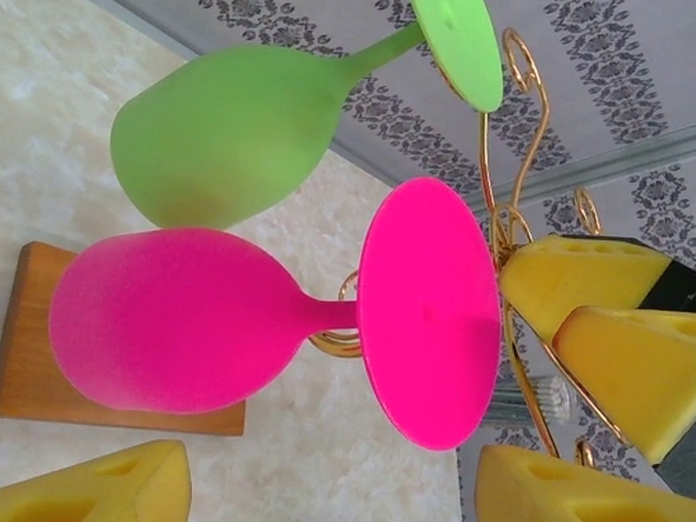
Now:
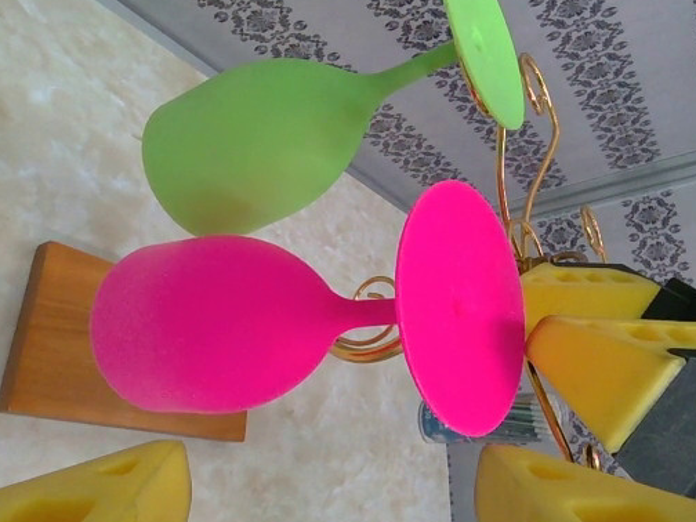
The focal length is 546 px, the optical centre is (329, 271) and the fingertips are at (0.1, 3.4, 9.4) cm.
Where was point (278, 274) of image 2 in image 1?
[244, 269]
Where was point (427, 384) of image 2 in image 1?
[390, 394]
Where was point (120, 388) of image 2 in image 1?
[85, 388]
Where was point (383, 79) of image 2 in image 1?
[353, 64]
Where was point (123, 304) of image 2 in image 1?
[84, 300]
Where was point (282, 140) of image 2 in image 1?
[251, 131]
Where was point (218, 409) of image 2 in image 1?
[190, 409]
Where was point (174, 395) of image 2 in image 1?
[142, 395]
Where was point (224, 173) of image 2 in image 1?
[193, 167]
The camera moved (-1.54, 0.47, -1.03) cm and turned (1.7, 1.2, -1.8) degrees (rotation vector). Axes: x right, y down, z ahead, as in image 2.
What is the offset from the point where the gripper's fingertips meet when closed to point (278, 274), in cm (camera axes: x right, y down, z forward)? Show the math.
In image 1: (244, 269)
Lens distortion: small
Without the rotation = (244, 269) rotated by (-1.7, -1.2, 1.8) degrees = (232, 282)
Disparity in x = 232 − 278 = -46 px
Pixels from centre = 232 − 329 = -97 px
Depth = (focal length × move right − pixels from centre × move ahead) / disparity = (546 × (-1.54) − (-97) × (-1.03)) / (-46) = (-840.84 − 99.91) / (-46) = -940.75 / (-46) = 20.5 cm
Right of the camera = (x − centre x) × depth / focal length = (278 − 329) × 20.5 / 546 = -1.9 cm
Down from the camera = (y − centre y) × depth / focal length = (274 − 271) × 20.5 / 546 = 0.1 cm
From the fingertips = (right, down, depth) − fingertips = (-1.9, 0.1, 20.5) − (0.1, 3.4, 9.4) = (-2.0, -3.3, 11.1) cm
If I closed now, would that point be between the fingertips? no
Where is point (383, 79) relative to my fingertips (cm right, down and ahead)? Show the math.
In image 1: (353, 64)
Lens distortion: small
Without the rotation = (353, 64) rotated by (-1.7, -1.2, 1.8) degrees = (348, 83)
Disparity in x = 348 − 383 = -35 px
Pixels from centre = 348 − 329 = 19 px
Depth = (focal length × move right − pixels from centre × move ahead) / disparity = (546 × (-1.54) − 19 × (-1.03)) / (-35) = (-840.84 − (-19.57)) / (-35) = -821.27 / (-35) = 23.5 cm
Right of the camera = (x − centre x) × depth / focal length = (383 − 329) × 23.5 / 546 = 2.3 cm
Down from the camera = (y − centre y) × depth / focal length = (79 − 271) × 23.5 / 546 = -8.3 cm
From the fingertips = (right, down, depth) − fingertips = (2.3, -8.3, 23.5) − (0.1, 3.4, 9.4) = (2.2, -11.7, 14.1) cm
If I closed now, would that point be between the fingertips? no
